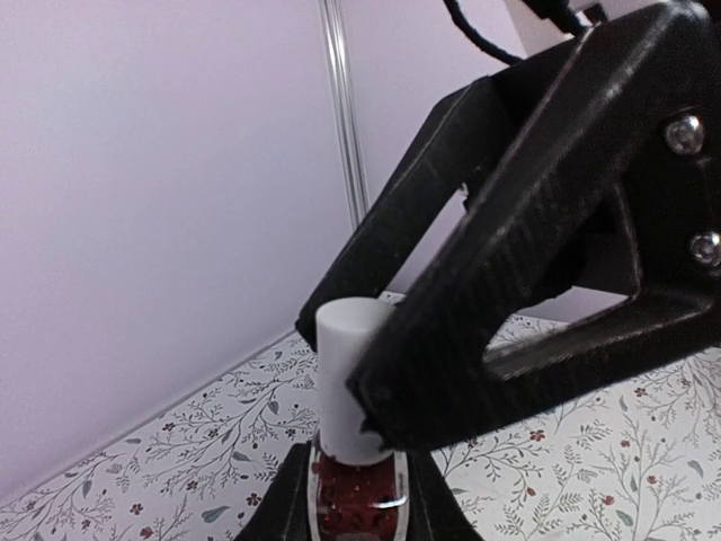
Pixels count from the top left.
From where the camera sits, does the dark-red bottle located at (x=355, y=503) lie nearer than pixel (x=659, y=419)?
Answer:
Yes.
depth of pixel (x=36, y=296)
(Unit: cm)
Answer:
36.8
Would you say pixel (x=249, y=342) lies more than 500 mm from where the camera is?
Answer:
Yes.
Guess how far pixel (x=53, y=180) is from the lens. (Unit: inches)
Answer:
14.7
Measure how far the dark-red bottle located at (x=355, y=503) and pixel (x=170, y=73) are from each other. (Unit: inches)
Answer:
23.4
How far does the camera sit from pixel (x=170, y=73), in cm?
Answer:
47.6
